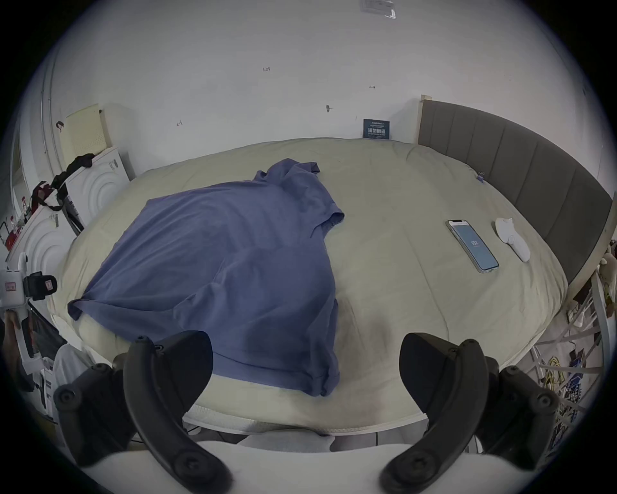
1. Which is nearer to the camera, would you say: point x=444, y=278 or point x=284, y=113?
point x=444, y=278
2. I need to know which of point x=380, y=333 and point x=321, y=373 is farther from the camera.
point x=380, y=333
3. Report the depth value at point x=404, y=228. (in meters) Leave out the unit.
0.317
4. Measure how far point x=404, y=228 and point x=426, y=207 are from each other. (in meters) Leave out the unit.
0.119
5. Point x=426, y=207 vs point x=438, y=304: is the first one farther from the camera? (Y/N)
Y
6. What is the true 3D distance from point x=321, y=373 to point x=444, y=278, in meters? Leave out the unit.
0.228
